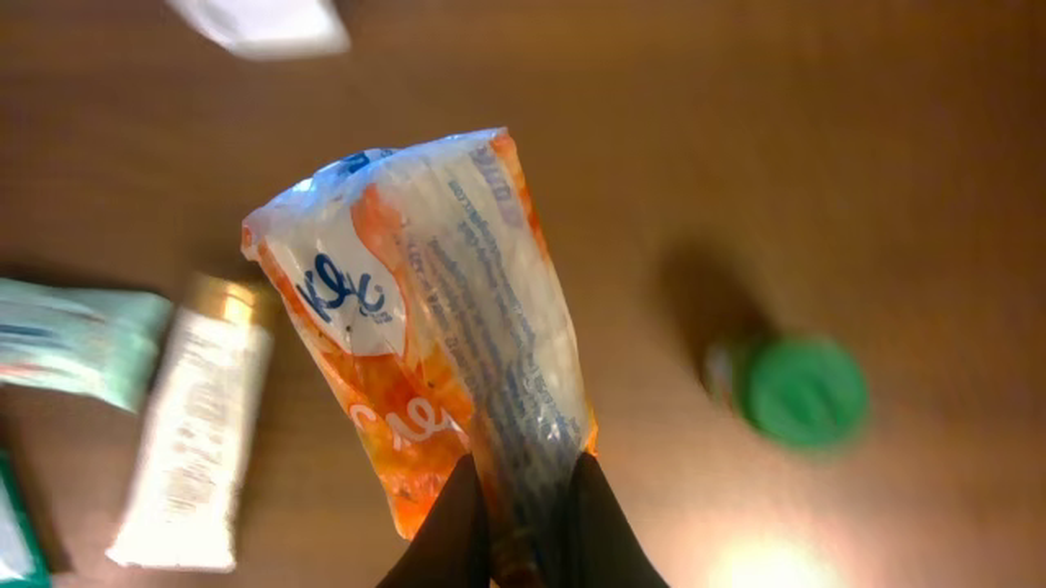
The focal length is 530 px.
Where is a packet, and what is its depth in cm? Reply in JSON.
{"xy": [77, 334], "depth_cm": 35.8}
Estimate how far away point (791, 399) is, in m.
0.298
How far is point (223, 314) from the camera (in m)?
0.341
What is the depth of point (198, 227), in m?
0.383
